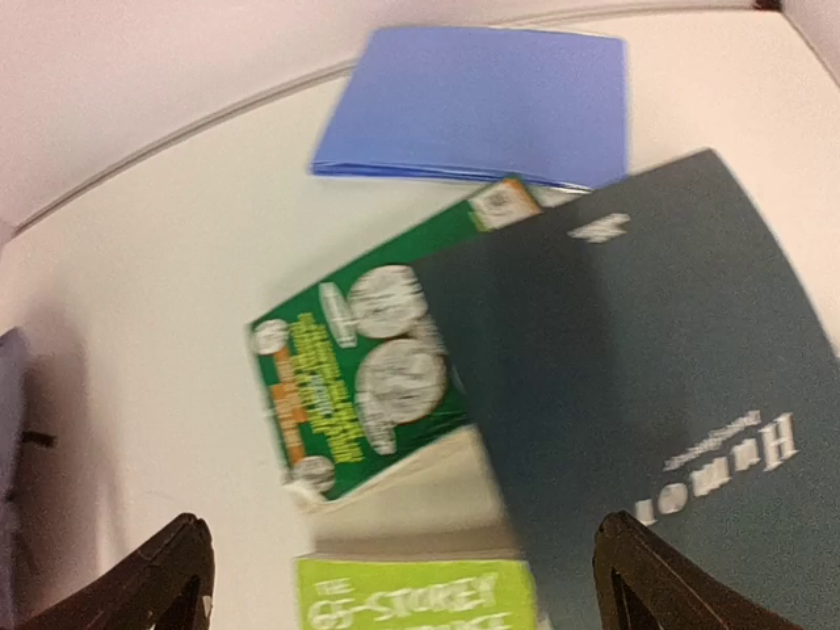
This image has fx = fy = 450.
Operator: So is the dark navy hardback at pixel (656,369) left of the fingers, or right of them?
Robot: right
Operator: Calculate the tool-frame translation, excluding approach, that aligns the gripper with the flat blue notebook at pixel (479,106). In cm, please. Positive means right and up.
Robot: (+5.0, +8.9)
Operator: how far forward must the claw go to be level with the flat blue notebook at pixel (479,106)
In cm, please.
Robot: 28.5
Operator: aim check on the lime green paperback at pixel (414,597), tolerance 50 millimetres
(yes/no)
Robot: No
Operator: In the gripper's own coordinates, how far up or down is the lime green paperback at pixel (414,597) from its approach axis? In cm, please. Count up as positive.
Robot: -12.8
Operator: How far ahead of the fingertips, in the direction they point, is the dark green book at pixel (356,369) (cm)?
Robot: 15.1
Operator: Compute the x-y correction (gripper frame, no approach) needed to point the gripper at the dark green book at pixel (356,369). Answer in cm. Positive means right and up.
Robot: (-3.2, -5.1)
